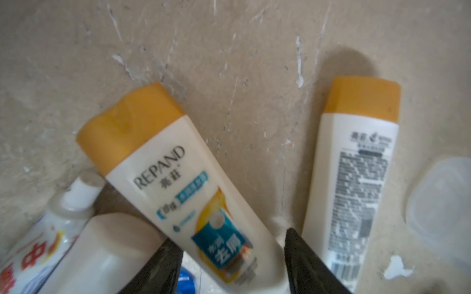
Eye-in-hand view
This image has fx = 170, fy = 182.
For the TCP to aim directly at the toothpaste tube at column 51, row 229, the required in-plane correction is 8.0 cm left and 2.5 cm up.
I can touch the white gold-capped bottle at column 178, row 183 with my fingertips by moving 2.4 cm left, 4.3 cm up and 0.7 cm back.
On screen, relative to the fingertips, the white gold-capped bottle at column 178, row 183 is higher.
